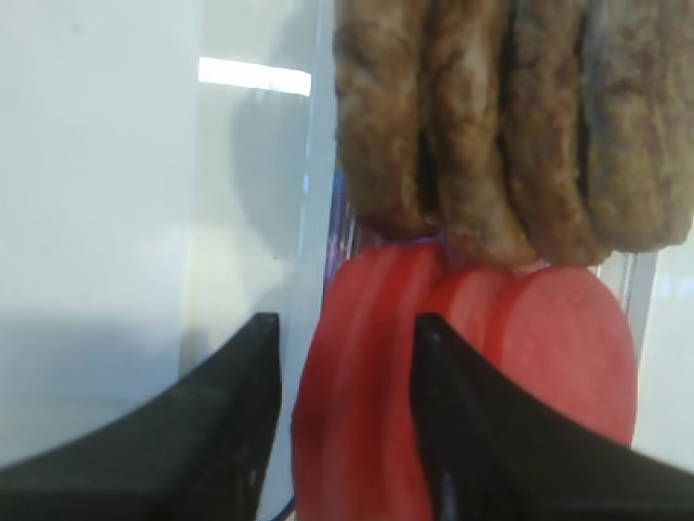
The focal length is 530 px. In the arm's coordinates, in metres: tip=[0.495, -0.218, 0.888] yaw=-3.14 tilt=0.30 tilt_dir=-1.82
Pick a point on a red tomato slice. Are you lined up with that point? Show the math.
Red tomato slice: at (466, 299)
Where the gripper would land: (347, 351)
Error right in the picture ≈ 0.035 m
Error up in the picture ≈ 0.008 m
Picture right, in the arm's axes = (cos(yaw), sin(yaw)) = (cos(-3.14), sin(-3.14)) = (-1.000, -0.002)
Picture up, in the arm's axes = (-sin(yaw), cos(yaw)) = (0.002, -1.000)
Move = error right × picture right + error up × picture up = 0.035 × (-1.000, -0.002) + 0.008 × (0.002, -1.000) = (-0.035, -0.008) m
Target = tip + move = (0.495, -0.218) + (-0.035, -0.008) = (0.460, -0.226) m
Length of the move = √((-0.035)² + (-0.008)²) = 0.036 m
Lined up (within 0.02 m)? 0.036 ≥ 0.02, so no
